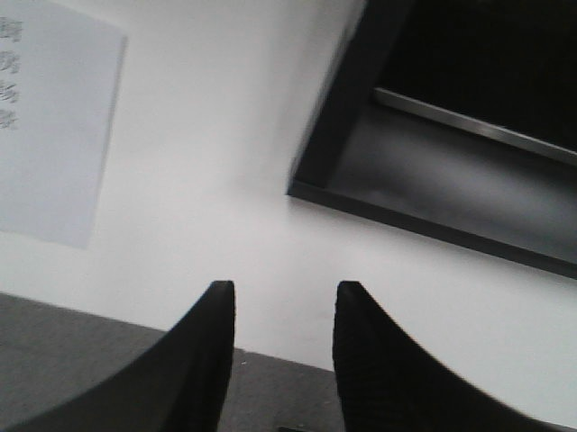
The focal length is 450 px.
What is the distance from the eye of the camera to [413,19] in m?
0.377

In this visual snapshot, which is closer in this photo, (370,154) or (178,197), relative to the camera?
(370,154)

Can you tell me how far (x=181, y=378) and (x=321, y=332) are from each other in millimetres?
592

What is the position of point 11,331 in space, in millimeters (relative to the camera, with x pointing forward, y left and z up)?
(572, 361, -161)

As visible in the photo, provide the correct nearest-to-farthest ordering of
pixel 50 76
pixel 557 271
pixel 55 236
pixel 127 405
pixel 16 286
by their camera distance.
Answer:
pixel 127 405 → pixel 50 76 → pixel 557 271 → pixel 55 236 → pixel 16 286

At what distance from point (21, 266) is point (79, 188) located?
16.3cm

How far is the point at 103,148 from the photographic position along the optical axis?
0.503 m

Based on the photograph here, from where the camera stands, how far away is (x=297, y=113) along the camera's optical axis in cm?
48.1

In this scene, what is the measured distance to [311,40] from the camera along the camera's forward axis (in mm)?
444

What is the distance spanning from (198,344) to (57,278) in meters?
0.606

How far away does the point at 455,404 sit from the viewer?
0.066 metres

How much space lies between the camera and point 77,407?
0.062 m

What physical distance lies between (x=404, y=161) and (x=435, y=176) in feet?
0.123

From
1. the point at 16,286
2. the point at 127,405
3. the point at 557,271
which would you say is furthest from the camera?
the point at 16,286

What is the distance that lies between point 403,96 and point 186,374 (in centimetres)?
37.4

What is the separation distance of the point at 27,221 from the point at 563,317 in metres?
0.697

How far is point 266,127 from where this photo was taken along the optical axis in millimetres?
489

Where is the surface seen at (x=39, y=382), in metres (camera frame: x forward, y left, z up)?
(0.531, 0.302, -0.210)

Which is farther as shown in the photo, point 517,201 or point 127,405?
point 517,201

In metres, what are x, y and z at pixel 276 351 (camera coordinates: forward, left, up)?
(0.661, 0.027, -0.215)

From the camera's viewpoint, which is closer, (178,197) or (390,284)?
(178,197)

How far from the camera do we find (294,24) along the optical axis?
43.7cm

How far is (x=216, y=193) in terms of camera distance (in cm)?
53.1
